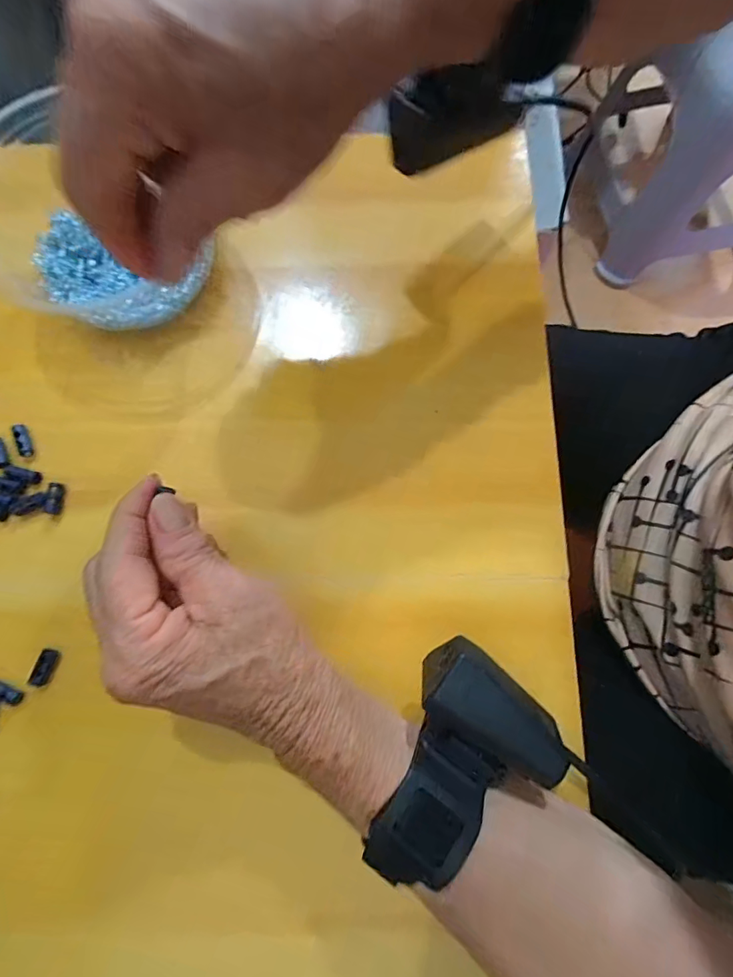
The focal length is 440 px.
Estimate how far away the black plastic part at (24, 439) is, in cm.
26.0
